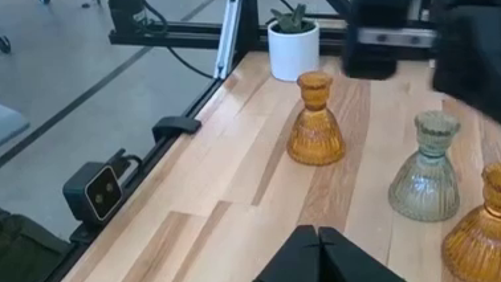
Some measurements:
Q: Looking at the gripper, is the amber candle stick holder @ 485,249 off to its left or its right? Reply in plain English.
A: right
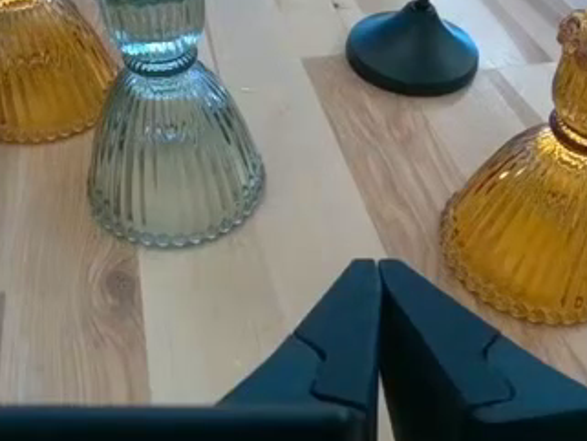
Q: Looking at the gripper, is the mid-table amber holder @ 538,216 off to its left or its right? Reply in plain English.
A: right
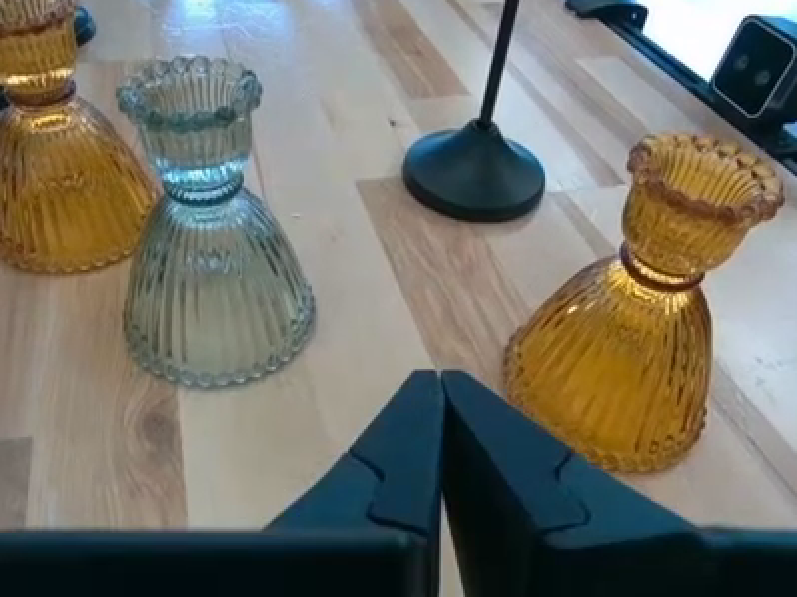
Q: Looking at the gripper, is the mid-table amber holder @ 70,184 off to its left or its right? Reply in plain English.
A: left
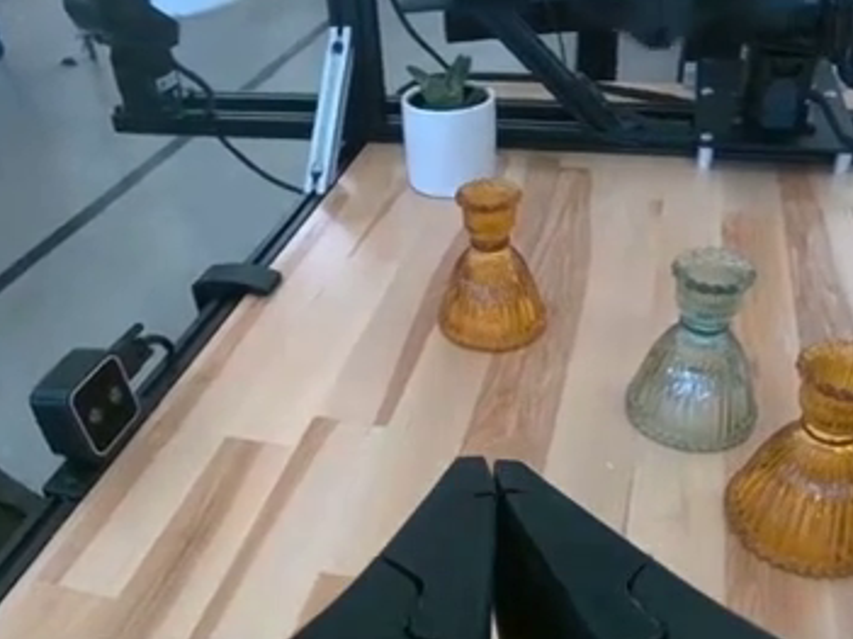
Q: Looking at the gripper, is the amber candle stick holder @ 808,494 off to its left or its right? Reply in plain English.
A: right
